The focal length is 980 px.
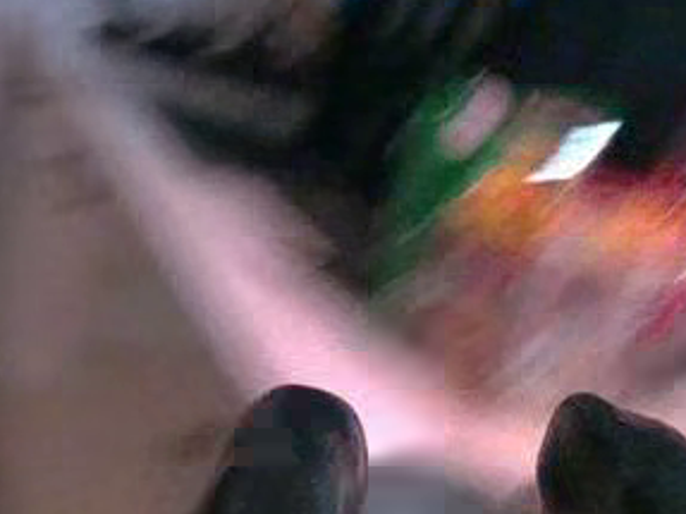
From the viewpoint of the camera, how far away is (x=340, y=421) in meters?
0.094

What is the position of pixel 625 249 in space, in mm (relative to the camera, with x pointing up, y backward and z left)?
(3, -497, -148)

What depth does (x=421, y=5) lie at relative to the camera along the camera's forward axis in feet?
2.752

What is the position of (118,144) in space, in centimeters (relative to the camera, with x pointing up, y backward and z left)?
(10.4, -92.9, 21.3)

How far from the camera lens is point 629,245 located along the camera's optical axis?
1.642ft

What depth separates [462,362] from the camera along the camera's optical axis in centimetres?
52.2

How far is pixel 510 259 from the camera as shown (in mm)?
502

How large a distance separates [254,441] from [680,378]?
0.509m

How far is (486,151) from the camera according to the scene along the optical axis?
1.814 feet

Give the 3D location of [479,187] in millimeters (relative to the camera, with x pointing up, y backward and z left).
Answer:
(37, -532, -75)

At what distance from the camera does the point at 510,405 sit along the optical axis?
500 millimetres

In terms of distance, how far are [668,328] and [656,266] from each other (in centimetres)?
4.3

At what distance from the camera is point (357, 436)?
0.096m

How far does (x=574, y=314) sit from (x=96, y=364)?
52.7cm

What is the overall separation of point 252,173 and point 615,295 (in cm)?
49.4

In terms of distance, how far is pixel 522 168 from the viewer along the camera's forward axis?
1.713ft
